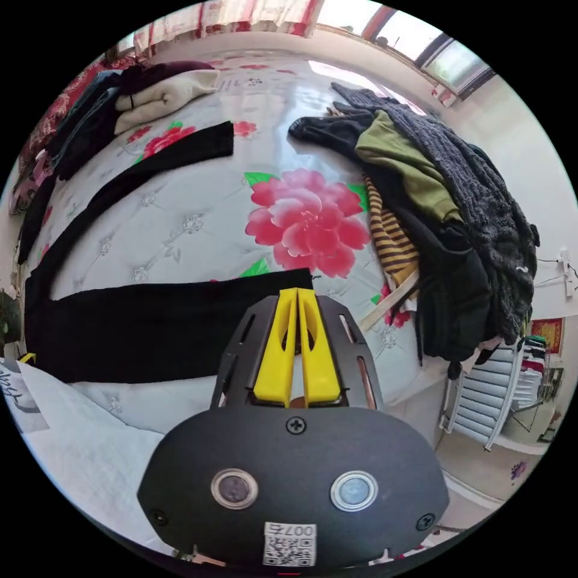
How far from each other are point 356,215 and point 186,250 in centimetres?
32.5

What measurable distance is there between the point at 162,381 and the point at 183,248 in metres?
0.231

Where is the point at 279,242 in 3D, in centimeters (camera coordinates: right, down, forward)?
(-1.4, -8.7, 27.4)

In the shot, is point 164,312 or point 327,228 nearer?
point 164,312

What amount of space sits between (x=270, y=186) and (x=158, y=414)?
478 millimetres

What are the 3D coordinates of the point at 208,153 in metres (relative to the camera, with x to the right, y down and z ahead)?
(-0.168, -0.301, 0.262)

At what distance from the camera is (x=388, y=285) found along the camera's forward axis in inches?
11.77

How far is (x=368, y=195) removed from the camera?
0.301 metres

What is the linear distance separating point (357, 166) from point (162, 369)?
59.5cm

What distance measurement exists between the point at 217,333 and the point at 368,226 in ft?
1.123

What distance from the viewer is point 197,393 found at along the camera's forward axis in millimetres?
227

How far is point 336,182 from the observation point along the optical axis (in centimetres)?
30.8

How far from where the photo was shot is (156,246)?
241 millimetres

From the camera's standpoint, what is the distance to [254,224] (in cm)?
27.1

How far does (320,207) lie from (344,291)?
165mm

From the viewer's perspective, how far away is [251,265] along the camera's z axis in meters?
0.263

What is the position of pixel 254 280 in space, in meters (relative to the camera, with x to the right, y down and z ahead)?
(-0.051, -0.021, 0.261)

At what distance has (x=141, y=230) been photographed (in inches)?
9.38

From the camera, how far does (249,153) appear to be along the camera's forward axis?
0.941 feet
